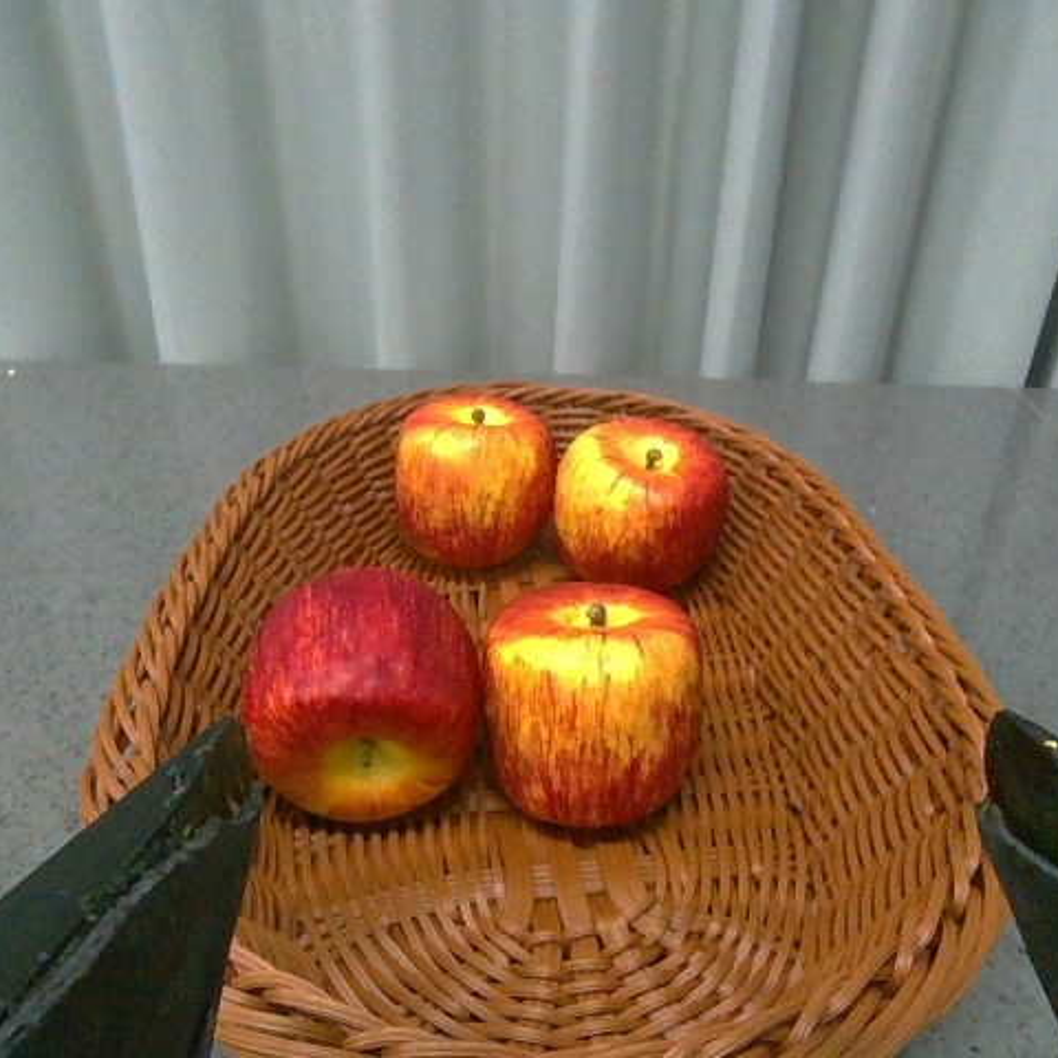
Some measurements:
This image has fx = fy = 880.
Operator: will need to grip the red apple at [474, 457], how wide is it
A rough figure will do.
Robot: 7 centimetres
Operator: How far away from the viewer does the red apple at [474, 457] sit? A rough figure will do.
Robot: 36 centimetres
